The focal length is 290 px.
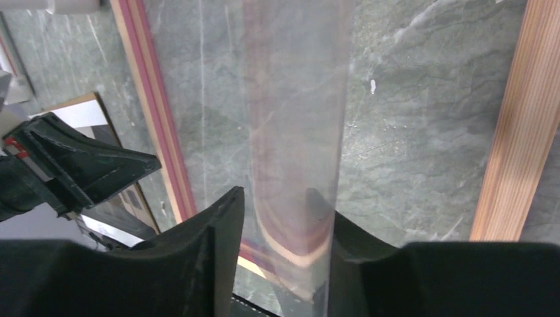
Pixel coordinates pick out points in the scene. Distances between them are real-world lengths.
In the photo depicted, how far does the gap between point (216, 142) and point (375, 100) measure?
6.70 inches

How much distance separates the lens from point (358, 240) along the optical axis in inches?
3.12

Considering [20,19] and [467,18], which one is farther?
[20,19]

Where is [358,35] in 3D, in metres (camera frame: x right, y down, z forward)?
(0.044, -0.073, 0.171)

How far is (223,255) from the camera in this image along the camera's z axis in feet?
0.321

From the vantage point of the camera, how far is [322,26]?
0.182 meters

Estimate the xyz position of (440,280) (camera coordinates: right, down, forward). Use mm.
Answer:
(17, 13, 30)

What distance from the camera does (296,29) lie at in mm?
193

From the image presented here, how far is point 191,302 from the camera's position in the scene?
0.066m

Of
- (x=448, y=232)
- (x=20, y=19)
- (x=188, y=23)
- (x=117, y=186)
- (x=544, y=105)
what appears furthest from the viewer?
(x=20, y=19)

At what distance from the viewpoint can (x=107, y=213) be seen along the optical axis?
0.606 metres

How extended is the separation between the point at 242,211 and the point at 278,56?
123 mm

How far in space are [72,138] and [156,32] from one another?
0.459ft

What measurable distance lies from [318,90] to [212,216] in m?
0.130

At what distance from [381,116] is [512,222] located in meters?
0.095

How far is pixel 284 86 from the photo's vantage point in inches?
8.48

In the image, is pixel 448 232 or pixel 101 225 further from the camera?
pixel 101 225

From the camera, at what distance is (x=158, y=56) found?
0.956ft

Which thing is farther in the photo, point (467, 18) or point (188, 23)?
point (188, 23)

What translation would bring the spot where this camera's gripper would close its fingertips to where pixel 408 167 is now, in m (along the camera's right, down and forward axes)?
(0.086, -0.012, 0.037)

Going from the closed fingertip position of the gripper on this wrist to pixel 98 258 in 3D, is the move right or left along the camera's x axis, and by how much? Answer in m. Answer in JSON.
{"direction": "left", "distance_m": 0.020}

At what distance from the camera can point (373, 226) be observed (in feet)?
0.725

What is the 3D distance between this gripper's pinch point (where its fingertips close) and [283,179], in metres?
0.106

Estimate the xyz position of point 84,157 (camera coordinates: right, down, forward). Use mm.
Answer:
(-204, 0, 289)

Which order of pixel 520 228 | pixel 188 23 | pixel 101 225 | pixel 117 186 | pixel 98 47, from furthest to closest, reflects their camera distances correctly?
pixel 101 225 > pixel 98 47 > pixel 117 186 > pixel 188 23 > pixel 520 228

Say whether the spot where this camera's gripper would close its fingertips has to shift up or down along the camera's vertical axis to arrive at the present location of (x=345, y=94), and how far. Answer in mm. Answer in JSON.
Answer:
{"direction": "up", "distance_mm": 61}
